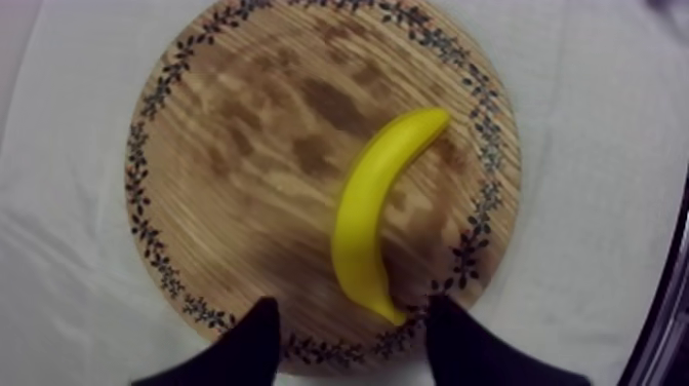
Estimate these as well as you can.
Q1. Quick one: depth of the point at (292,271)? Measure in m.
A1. 0.320 meters from the camera.

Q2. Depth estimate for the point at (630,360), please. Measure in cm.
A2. About 27.5 centimeters.

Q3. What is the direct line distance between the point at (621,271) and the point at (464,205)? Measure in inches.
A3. Approximately 6.2 inches.

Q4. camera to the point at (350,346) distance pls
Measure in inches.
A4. Estimated at 12.4 inches.

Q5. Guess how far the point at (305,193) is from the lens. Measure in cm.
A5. Looks like 31.7 centimeters.

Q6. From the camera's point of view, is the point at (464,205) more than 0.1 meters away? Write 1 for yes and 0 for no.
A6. 1

